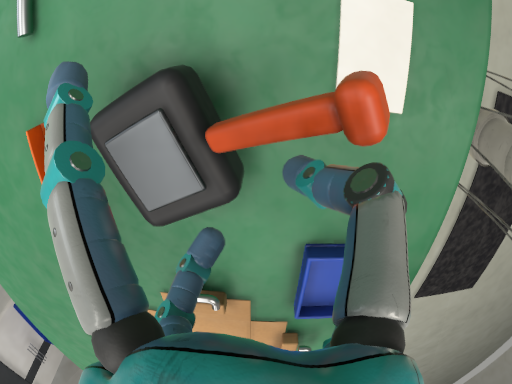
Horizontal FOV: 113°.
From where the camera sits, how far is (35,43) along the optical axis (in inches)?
7.10

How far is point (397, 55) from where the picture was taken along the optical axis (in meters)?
0.184

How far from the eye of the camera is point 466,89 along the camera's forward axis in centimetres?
19.2

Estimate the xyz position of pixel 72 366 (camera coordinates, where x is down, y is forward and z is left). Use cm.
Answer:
(311.8, 304.7, 327.9)

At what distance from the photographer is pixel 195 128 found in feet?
0.573

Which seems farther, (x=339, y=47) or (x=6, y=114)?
(x=6, y=114)

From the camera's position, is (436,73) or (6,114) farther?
(6,114)

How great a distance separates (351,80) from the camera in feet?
0.298

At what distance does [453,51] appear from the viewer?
175mm

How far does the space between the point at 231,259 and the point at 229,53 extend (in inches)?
9.30

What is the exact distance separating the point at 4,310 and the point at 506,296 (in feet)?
18.412

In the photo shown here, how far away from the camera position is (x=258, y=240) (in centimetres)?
30.0

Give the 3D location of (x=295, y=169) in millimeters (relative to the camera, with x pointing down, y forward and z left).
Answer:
(-9, 101, -16)

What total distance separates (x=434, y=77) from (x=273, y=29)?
16.0 cm

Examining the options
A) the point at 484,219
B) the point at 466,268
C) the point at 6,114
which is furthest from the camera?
the point at 466,268

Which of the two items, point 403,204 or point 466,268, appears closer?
point 403,204

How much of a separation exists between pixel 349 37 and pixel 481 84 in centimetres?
16.4

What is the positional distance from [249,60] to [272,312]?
351 millimetres

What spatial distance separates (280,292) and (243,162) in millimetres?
204

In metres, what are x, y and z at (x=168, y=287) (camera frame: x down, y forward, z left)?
(0.145, 0.359, 0.133)

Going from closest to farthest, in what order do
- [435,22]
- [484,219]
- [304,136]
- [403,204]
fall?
1. [403,204]
2. [304,136]
3. [435,22]
4. [484,219]

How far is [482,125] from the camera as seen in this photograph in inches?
19.74

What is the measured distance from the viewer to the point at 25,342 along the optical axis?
1.774 meters
